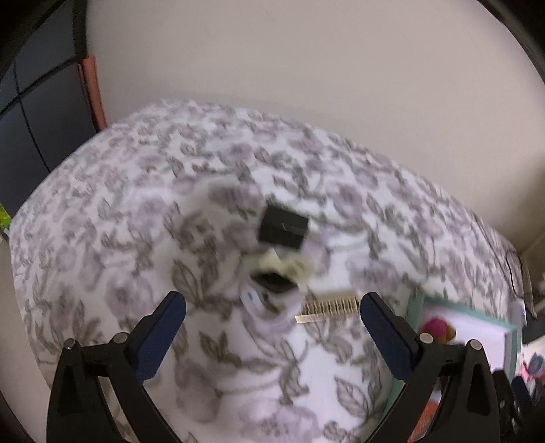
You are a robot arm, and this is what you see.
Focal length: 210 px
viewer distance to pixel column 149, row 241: 0.233 m.
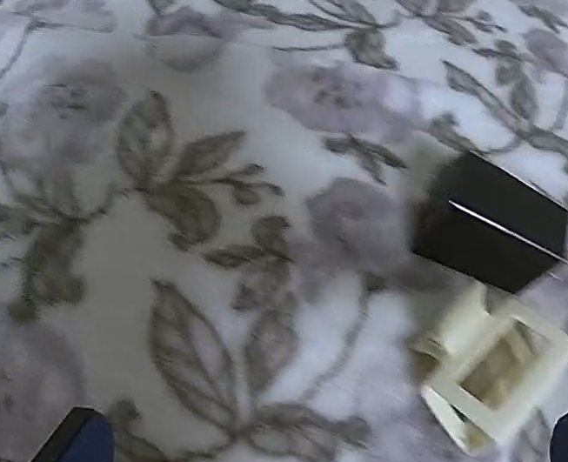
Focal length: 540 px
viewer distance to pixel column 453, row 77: 0.265 m.
